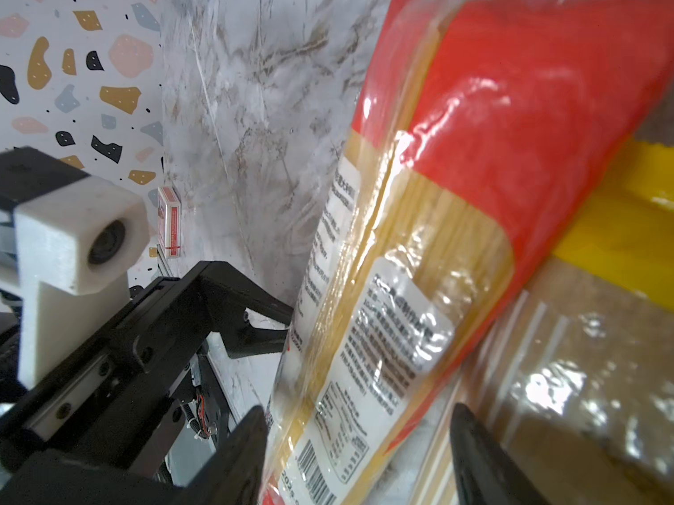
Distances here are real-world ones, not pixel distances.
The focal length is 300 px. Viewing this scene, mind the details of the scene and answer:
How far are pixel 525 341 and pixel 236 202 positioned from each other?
0.849 feet

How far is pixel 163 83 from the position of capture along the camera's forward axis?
0.465 metres

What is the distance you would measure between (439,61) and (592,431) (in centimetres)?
8.6

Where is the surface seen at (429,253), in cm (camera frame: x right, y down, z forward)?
(2.7, 0.0, 8.5)

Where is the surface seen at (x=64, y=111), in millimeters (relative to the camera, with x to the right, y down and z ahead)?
(-417, -204, 491)

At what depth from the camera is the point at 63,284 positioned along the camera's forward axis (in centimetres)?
10.8

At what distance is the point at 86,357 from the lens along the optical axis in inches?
5.76

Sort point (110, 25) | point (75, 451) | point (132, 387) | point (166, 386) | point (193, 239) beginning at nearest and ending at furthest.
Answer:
point (75, 451) < point (132, 387) < point (166, 386) < point (193, 239) < point (110, 25)

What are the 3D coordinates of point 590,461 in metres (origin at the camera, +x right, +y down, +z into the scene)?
(0.054, 0.041, 0.060)

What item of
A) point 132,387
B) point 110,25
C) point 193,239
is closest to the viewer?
point 132,387

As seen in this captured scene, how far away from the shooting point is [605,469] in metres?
0.058

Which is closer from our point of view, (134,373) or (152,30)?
(134,373)

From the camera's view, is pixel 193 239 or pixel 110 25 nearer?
pixel 193 239

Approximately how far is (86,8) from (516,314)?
66.0cm

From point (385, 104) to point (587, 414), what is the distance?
3.50 inches

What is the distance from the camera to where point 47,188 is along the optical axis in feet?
0.351

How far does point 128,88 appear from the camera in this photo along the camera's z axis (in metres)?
0.519

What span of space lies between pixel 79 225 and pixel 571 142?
13.9cm

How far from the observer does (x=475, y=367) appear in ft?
0.288

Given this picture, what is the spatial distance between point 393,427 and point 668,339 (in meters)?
0.083

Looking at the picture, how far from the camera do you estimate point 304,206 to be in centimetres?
19.3

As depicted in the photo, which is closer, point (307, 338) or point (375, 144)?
point (375, 144)

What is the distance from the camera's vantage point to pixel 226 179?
297mm
